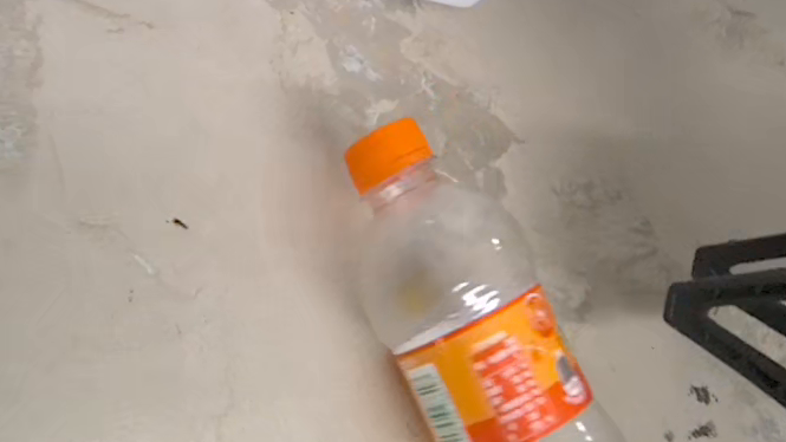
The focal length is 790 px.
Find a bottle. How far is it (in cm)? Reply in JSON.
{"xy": [453, 293], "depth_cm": 26.3}
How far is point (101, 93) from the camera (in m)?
0.277
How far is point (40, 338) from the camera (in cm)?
24.1
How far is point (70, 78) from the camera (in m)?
0.273
